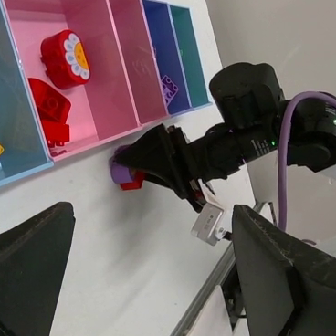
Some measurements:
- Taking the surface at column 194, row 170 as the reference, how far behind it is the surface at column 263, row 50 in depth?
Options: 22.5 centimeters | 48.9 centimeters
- 48.9 centimeters
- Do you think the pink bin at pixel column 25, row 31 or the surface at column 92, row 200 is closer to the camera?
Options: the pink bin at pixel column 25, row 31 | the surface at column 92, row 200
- the pink bin at pixel column 25, row 31
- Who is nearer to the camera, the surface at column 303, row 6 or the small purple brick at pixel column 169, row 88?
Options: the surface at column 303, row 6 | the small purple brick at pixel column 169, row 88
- the small purple brick at pixel column 169, row 88
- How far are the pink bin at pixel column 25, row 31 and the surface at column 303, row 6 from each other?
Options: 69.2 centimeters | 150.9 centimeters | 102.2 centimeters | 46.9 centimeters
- 69.2 centimeters
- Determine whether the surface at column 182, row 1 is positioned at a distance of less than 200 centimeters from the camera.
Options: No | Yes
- Yes
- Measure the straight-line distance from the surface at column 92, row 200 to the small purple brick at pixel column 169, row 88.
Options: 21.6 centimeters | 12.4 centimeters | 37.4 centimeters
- 21.6 centimeters
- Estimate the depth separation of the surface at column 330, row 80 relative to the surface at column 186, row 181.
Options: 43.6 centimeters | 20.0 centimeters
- 43.6 centimeters
